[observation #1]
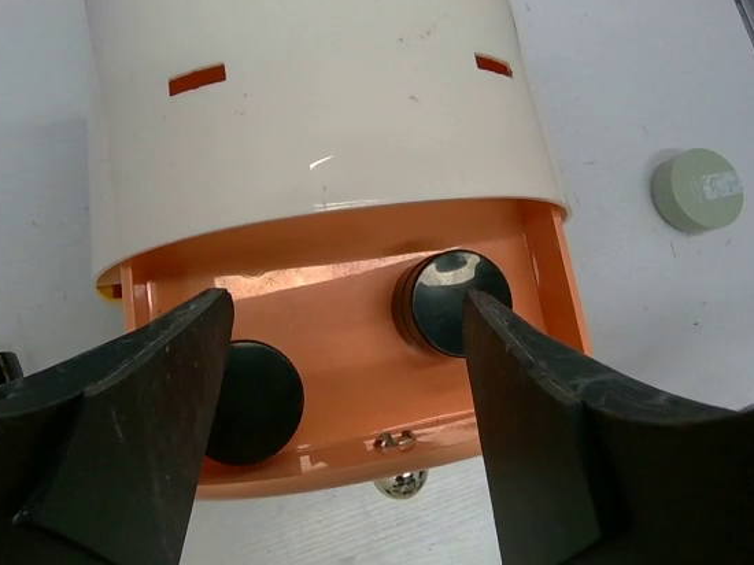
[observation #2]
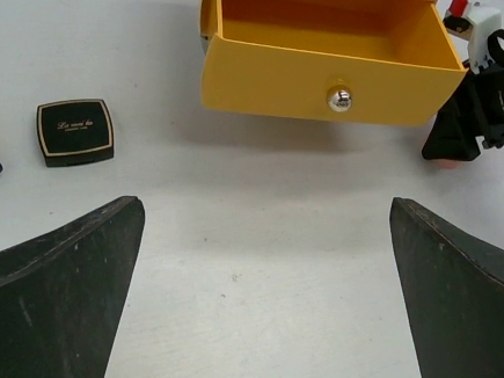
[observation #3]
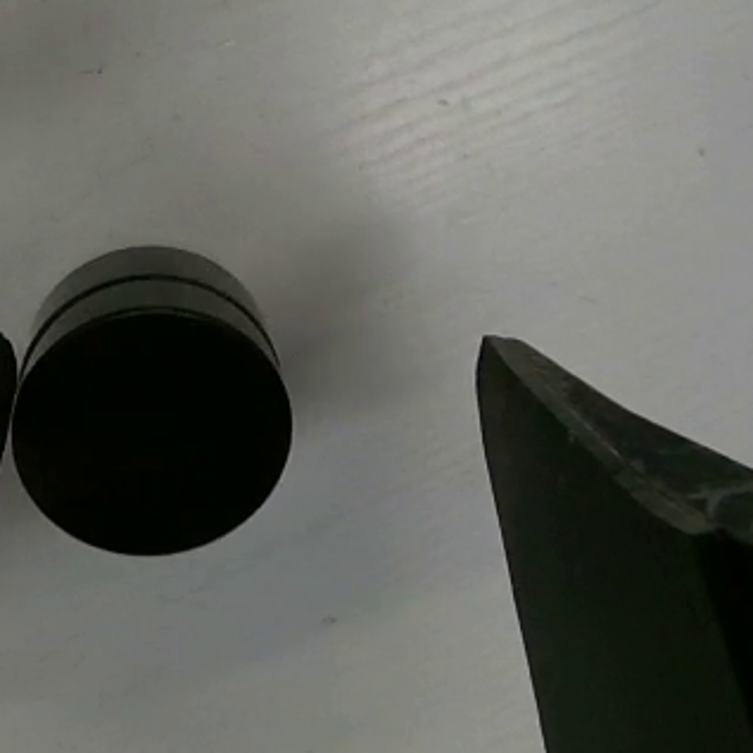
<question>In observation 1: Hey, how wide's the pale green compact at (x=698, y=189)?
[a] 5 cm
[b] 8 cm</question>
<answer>b</answer>
